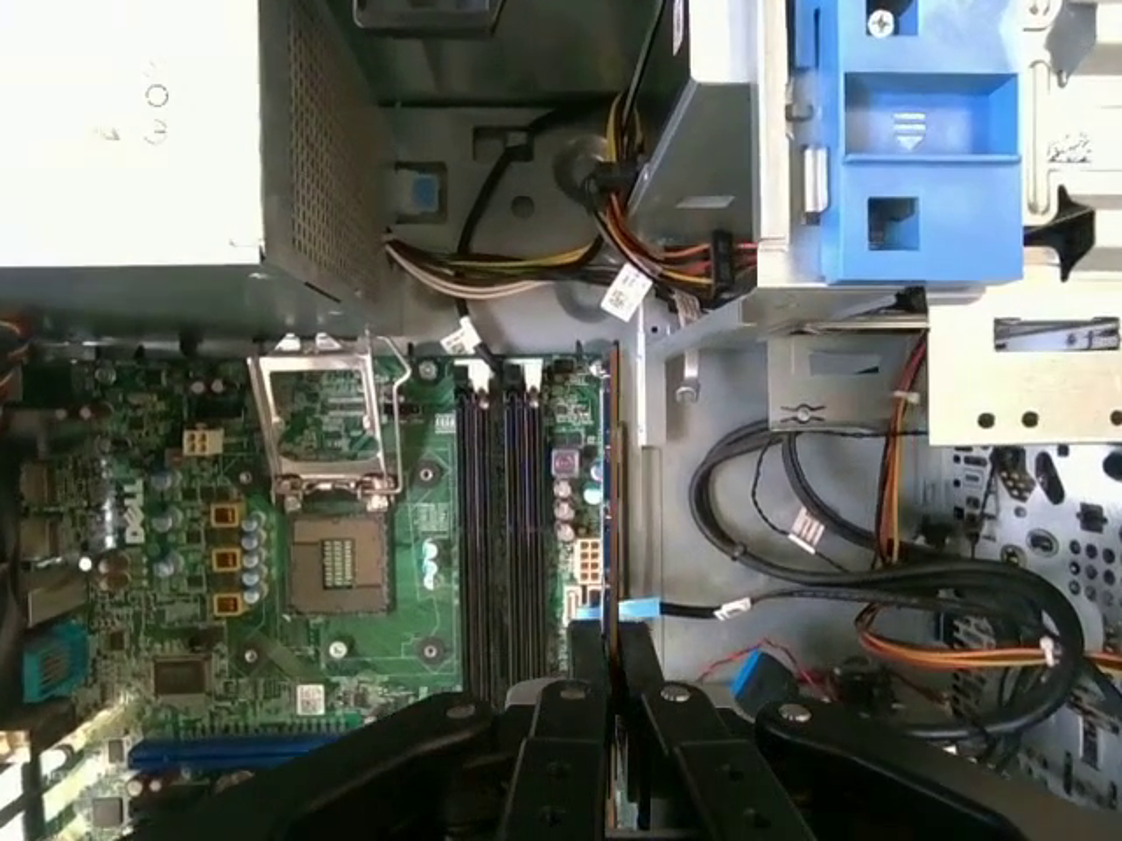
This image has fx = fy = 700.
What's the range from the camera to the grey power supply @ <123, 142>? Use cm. 14.4 cm
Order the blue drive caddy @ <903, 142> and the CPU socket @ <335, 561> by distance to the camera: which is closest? The blue drive caddy
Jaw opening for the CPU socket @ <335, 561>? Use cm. 4.0 cm
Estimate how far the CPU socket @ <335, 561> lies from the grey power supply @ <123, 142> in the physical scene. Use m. 0.184 m
